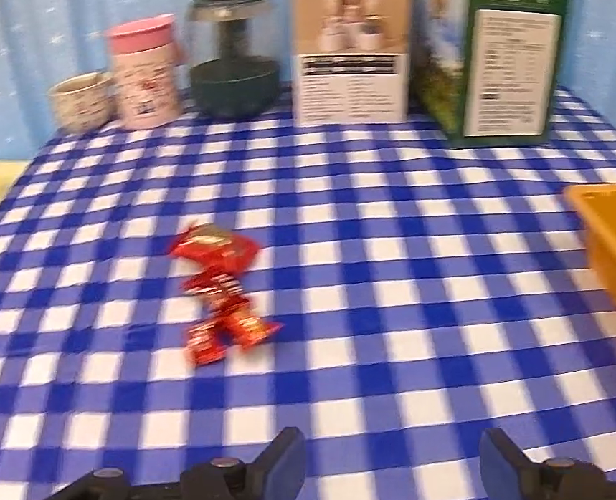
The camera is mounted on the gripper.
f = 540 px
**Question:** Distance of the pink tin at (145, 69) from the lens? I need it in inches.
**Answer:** Roughly 25.3 inches

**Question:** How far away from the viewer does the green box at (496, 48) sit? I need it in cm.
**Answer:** Roughly 51.5 centimeters

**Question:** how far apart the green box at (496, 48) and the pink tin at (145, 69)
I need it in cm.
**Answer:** Roughly 42.5 centimeters

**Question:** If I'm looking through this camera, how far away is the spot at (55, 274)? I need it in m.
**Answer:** Roughly 0.448 meters

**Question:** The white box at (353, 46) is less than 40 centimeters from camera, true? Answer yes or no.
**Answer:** No

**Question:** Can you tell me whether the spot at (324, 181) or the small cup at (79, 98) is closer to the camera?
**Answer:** The spot at (324, 181)

